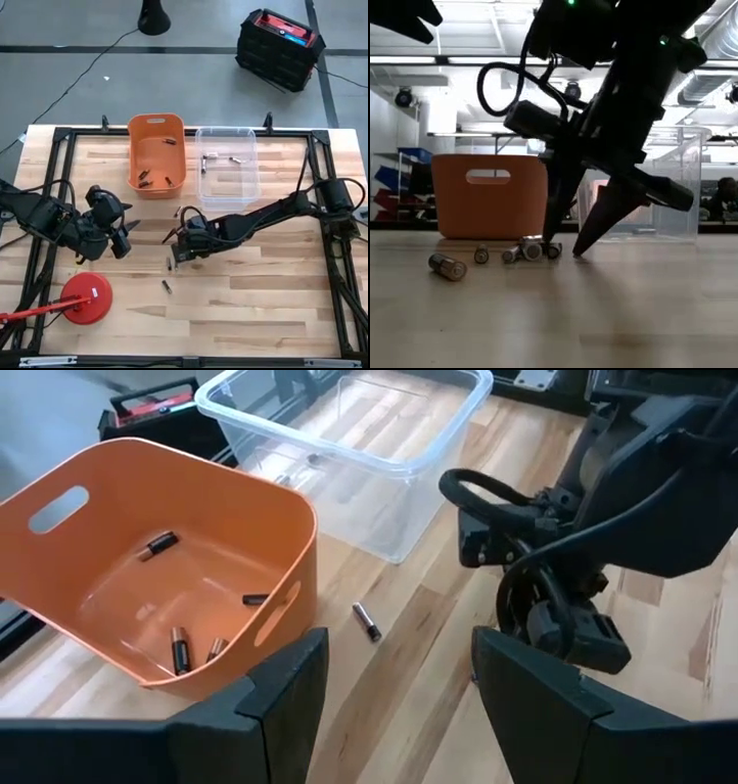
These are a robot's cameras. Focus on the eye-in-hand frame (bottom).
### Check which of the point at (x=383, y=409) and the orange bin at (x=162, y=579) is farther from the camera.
the point at (x=383, y=409)

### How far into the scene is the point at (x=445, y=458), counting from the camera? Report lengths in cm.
36.1 cm

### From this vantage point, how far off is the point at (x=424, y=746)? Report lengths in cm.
30.9 cm

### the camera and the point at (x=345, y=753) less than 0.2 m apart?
no

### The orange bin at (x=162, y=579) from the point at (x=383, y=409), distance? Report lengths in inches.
16.4 in

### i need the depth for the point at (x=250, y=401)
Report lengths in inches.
17.7 in

